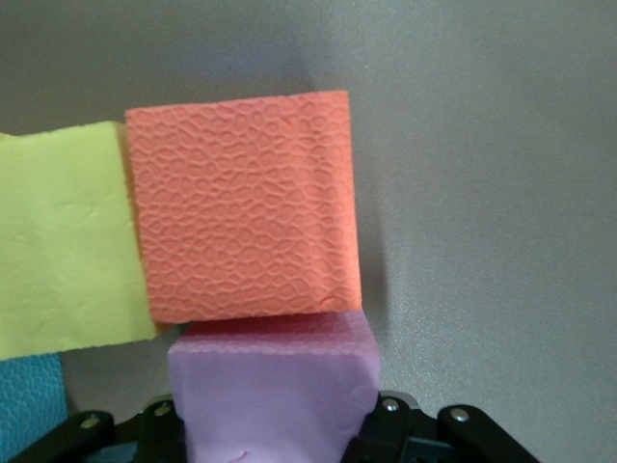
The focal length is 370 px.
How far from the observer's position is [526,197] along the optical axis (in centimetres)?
16.1

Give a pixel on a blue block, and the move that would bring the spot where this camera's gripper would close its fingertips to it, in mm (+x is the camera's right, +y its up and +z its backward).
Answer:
[27, 405], offset (-103, -9, 16)

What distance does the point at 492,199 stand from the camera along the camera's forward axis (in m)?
0.16

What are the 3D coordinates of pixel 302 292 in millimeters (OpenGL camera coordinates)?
(-2, -16, -102)

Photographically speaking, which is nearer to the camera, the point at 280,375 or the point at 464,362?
the point at 280,375

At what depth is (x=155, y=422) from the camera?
0.11 metres

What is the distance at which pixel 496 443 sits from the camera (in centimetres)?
9.4

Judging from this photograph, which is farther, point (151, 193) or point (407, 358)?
point (407, 358)

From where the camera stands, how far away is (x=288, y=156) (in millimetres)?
99

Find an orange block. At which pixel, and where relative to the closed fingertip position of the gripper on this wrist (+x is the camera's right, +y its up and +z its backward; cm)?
[241, 207], offset (-0.8, 6.7, 6.3)

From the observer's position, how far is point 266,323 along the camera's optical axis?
116 mm

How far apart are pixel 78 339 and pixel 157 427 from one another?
3.6cm

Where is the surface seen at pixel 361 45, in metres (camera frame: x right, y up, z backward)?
(0.021, 0.079, -0.156)

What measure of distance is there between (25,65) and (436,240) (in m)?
0.19

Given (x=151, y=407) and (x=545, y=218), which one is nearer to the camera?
(x=151, y=407)

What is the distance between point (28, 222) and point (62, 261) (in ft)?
0.05

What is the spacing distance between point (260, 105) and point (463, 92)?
0.10m

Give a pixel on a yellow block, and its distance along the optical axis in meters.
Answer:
(59, 241), 0.107 meters

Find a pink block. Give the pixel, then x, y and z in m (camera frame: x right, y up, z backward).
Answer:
[275, 385], at (-0.010, -0.041, -0.101)

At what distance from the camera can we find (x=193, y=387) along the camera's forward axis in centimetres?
10.2

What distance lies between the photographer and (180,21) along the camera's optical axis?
6.12 inches
